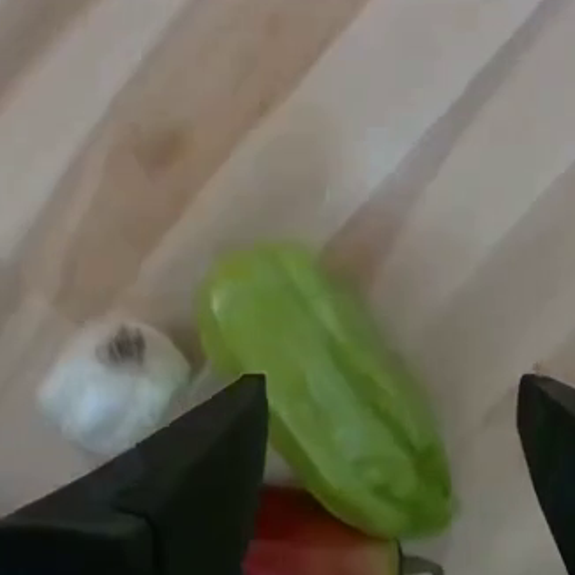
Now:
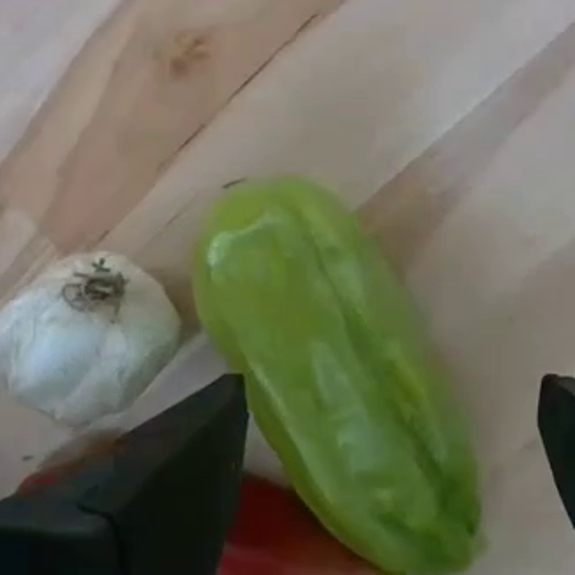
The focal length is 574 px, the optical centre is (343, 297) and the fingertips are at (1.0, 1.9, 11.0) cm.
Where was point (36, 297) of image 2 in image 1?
[75, 362]
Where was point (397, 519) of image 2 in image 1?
[386, 490]
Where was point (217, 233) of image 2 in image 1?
[217, 286]
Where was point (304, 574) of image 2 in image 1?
[317, 555]
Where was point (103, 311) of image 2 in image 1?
[130, 365]
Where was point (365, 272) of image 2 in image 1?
[337, 303]
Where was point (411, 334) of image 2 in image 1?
[379, 346]
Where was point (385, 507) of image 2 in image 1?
[375, 481]
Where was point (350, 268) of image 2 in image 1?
[325, 303]
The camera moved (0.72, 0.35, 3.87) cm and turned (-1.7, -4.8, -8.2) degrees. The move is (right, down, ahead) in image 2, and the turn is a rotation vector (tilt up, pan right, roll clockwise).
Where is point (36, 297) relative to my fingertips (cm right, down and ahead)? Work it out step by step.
Same point in image 1: (75, 362)
Lens distortion: small
Without the rotation = (75, 362) rotated by (1.7, 4.8, 8.2) degrees = (127, 309)
Shift in x = 127 − 36 = 91 px
Pixels from centre = 127 − 343 = -216 px
Depth = (focal length × move right − pixels from centre × move ahead) ÷ shift = (574 × 0.72 − (-216) × 3.87) ÷ 91 = (413.28 − (-835.92)) ÷ 91 = 1249.2 ÷ 91 = 13.7 cm
Right of the camera = (x − centre x) × depth ÷ focal length = (36 − 343) × 13.7 ÷ 574 = -7.3 cm
Down from the camera = (y − centre y) × depth ÷ focal length = (297 − 297) × 13.7 ÷ 574 = 0.0 cm
From the fingertips = (right, down, depth) − fingertips = (-7.3, 0.0, 13.7) − (1.0, 1.9, 11.0) = (-8.3, -1.9, 2.7) cm
Would closing now pinch that exact spot? no
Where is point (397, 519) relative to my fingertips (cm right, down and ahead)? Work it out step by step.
Same point in image 1: (386, 490)
Lens distortion: small
Without the rotation = (386, 490) rotated by (1.7, 4.8, 8.2) degrees = (407, 480)
Shift in y = 480 − 519 = -39 px
Pixels from centre = 480 − 297 = 183 px
Depth = (focal length × move down − pixels from centre × move ahead) ÷ shift = (574 × 0.35 − 183 × 3.87) ÷ (-39) = (200.9 − 708.21) ÷ (-39) = -507.31 ÷ (-39) = 13.0 cm
Right of the camera = (x − centre x) × depth ÷ focal length = (397 − 343) × 13.0 ÷ 574 = 1.2 cm
Down from the camera = (y − centre y) × depth ÷ focal length = (519 − 297) × 13.0 ÷ 574 = 5.0 cm
From the fingertips = (right, down, depth) − fingertips = (1.2, 5.0, 13.0) − (1.0, 1.9, 11.0) = (0.2, 3.1, 2.0) cm
Would closing now pinch that exact spot? no
